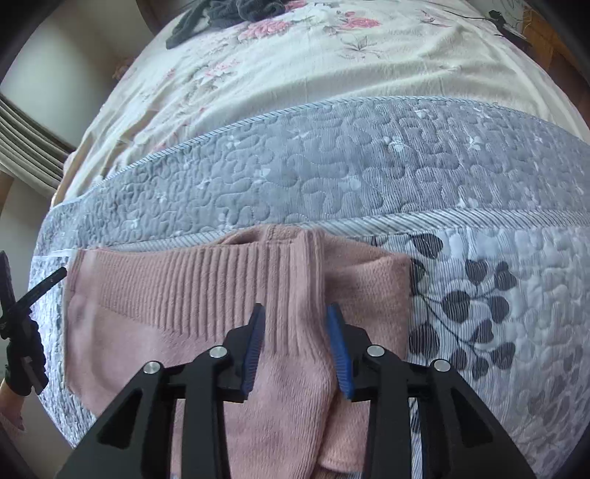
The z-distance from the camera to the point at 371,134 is 189 millimeters.
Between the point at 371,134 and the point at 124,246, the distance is 360 millimeters.
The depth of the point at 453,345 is 115 millimeters.
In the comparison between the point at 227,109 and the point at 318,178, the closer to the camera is the point at 318,178.
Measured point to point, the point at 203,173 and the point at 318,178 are 156 millimeters apart.
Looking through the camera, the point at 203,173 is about 261 millimeters away.
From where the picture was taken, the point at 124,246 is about 273 millimeters away.
